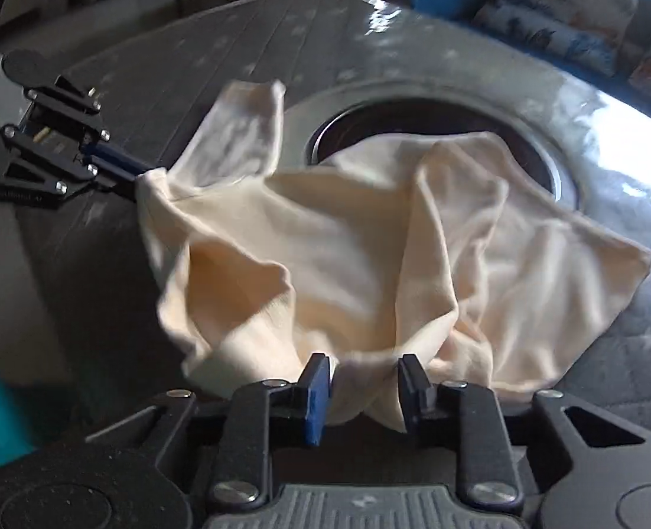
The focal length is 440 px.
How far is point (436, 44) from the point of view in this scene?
0.595m

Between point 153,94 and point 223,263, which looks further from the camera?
point 153,94

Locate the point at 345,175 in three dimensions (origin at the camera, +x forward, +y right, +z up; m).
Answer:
(0.337, 0.015, 0.069)

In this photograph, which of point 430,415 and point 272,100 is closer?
point 430,415

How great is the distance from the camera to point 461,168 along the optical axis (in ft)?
1.120

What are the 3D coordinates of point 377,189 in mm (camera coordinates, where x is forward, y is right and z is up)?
(332, 39, 57)

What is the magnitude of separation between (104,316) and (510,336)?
279 mm

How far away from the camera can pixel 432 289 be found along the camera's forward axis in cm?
23.0

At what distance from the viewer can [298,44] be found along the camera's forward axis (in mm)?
588

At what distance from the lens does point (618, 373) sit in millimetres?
245

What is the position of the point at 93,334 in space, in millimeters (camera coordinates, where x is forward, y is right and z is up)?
(281, -167, -50)

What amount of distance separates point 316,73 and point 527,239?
1.128ft

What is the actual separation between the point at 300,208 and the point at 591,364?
23.8cm

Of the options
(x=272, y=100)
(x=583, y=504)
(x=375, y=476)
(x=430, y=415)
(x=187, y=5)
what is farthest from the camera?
(x=187, y=5)

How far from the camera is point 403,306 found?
23.6cm

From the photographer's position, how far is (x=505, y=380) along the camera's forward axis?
0.765 ft

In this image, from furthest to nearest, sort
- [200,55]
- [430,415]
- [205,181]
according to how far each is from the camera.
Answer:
[200,55]
[205,181]
[430,415]

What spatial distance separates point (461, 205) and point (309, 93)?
25.5 cm

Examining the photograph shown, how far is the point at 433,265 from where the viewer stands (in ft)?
0.812

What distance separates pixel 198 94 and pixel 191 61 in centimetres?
11.8

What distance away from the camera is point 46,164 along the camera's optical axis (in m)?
0.225

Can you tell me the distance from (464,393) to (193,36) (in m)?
0.729
